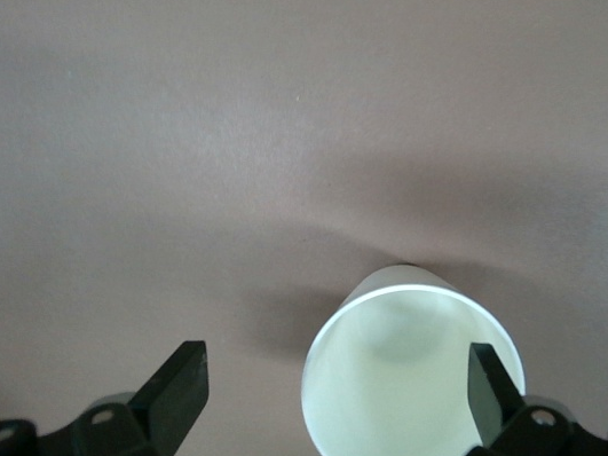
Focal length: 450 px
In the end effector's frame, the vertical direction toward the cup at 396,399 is down.
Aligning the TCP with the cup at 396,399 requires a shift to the right.
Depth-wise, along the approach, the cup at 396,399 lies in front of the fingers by 0.037m.
